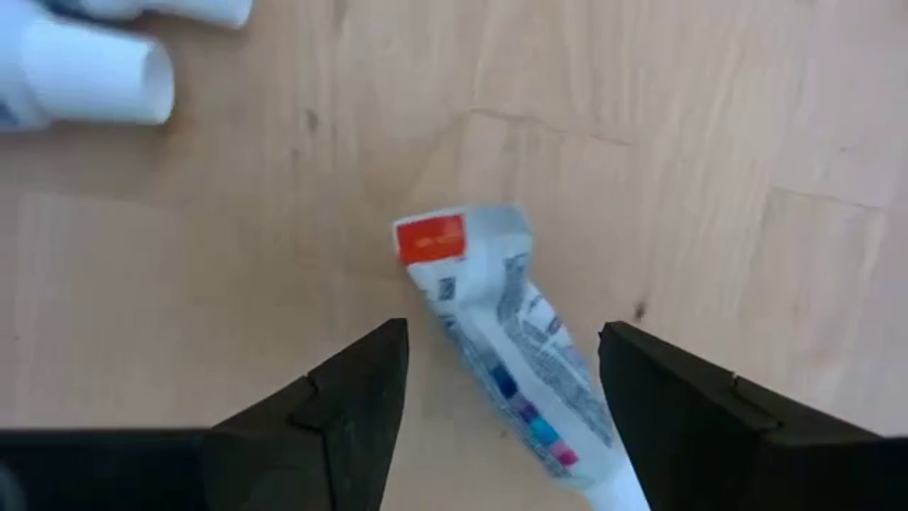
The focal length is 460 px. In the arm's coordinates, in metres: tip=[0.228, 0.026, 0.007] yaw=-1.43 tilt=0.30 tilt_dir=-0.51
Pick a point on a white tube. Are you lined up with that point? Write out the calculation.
White tube: pixel (87, 71)
Going straight down, the gripper lands at: (482, 315)
Gap right in the image ~ -0.084 m
Gap up in the image ~ 0.056 m
Image right, in the arm's axes = (cos(yaw), sin(yaw)) = (cos(-1.43), sin(-1.43)) = (0.140, -0.990)
Image up, in the arm's axes = (-sin(yaw), cos(yaw)) = (0.990, 0.140)
Move = gap right * image right + gap up * image up = -0.084 * (0.140, -0.990) + 0.056 * (0.990, 0.140) = (0.044, 0.091) m
Goal = tip + move = (0.228, 0.026) + (0.044, 0.091) = (0.272, 0.117) m
Distance to move = sqrt(0.044**2 + 0.091**2) = 0.101 m
Lined up (within 0.02 m)? 0.101 >= 0.02, so no
